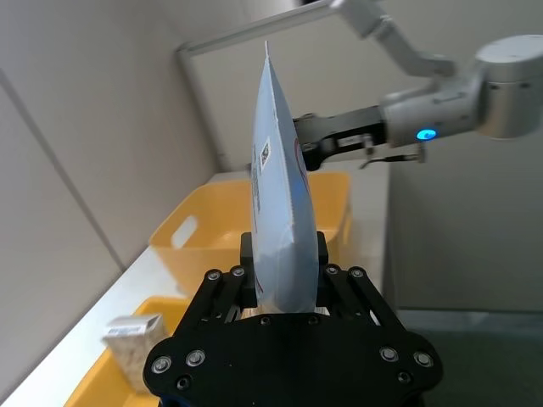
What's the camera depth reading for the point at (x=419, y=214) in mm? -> Roughly 931 millimeters.
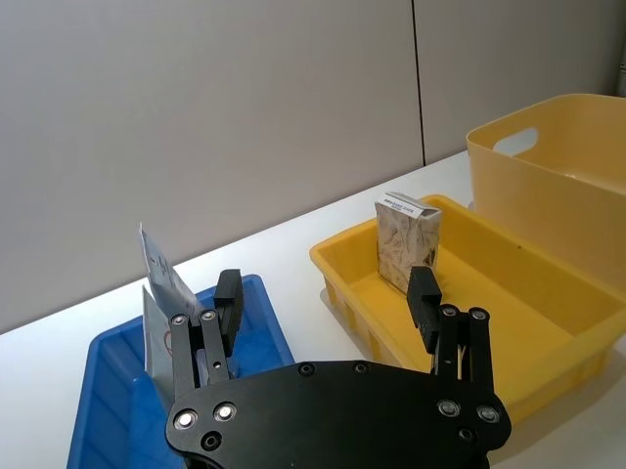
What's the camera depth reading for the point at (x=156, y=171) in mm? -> Roughly 497 millimeters.
